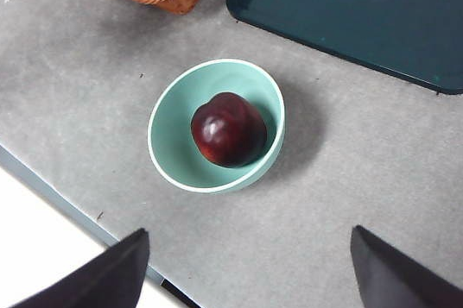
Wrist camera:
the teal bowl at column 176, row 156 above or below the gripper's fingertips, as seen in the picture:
Above.
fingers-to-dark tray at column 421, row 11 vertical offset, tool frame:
58 mm up.
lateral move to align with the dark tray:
156 mm to the right.
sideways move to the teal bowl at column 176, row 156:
63 mm to the left.
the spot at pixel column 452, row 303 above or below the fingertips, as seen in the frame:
Below.
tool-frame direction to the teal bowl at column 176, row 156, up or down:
Down.
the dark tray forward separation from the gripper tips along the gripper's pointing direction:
271 mm.
